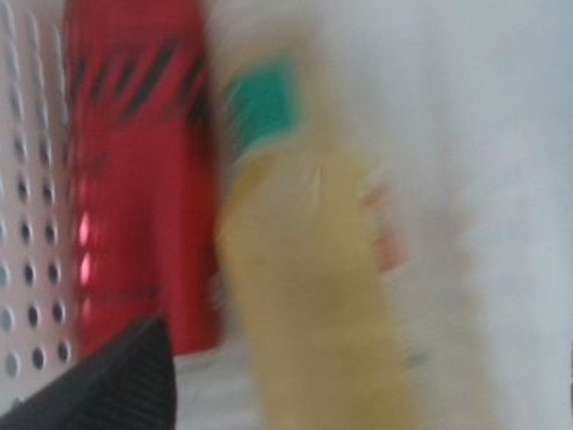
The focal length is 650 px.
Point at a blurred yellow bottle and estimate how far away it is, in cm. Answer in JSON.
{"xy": [314, 293], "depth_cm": 22.5}
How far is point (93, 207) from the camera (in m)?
0.253
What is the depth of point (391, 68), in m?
0.313
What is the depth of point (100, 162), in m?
0.254
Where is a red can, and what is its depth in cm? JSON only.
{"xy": [141, 177], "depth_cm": 25.3}
